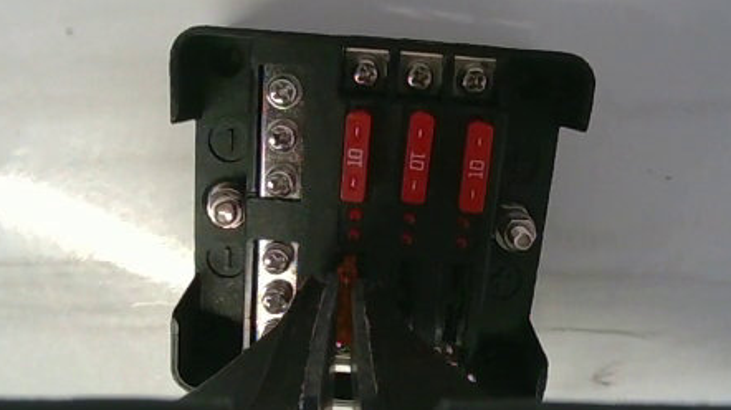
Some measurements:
<question>The tiny red fuse at (480, 133) — left of the gripper or not? True or false?</question>
<answer>false</answer>
<question>how far ahead of the gripper tips is the tiny red fuse at (480, 133) along its axis
[centimetres]</question>
<answer>approximately 2.2 cm</answer>
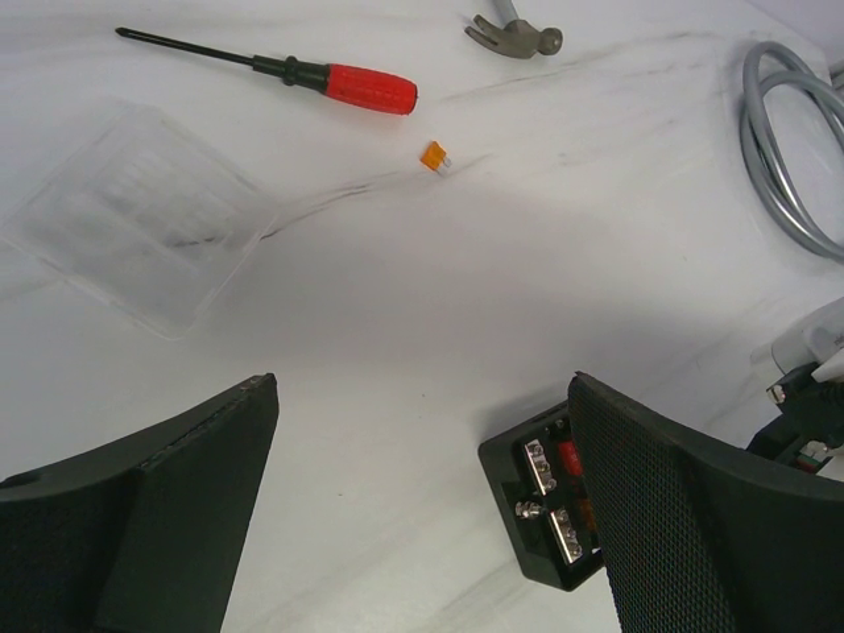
<question>The red-handled screwdriver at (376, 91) — left of the gripper or not? True or false?</question>
<answer>true</answer>
<question>how far ahead of the gripper tips is the tiny orange fuse along its axis
[centimetres]</question>
<answer>approximately 21.5 cm</answer>
